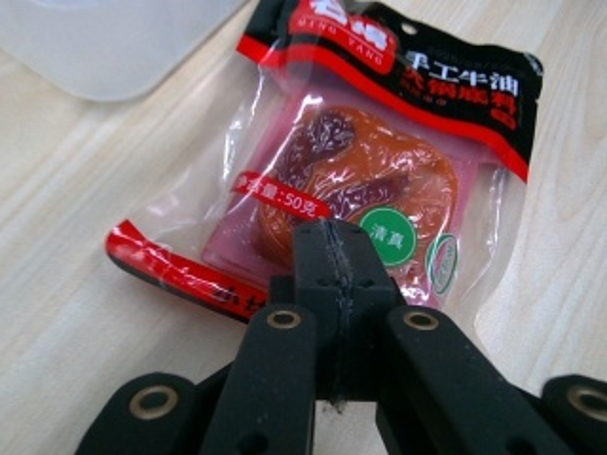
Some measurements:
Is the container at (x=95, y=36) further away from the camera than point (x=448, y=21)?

no

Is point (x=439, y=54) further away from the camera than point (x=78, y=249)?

yes

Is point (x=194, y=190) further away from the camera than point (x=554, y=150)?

no

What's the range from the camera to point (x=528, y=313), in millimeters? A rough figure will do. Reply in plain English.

I'd estimate 141 mm.

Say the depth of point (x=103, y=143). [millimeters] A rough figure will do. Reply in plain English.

It's 139 mm away.

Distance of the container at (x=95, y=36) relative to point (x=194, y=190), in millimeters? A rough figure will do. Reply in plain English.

Close to 72 mm.

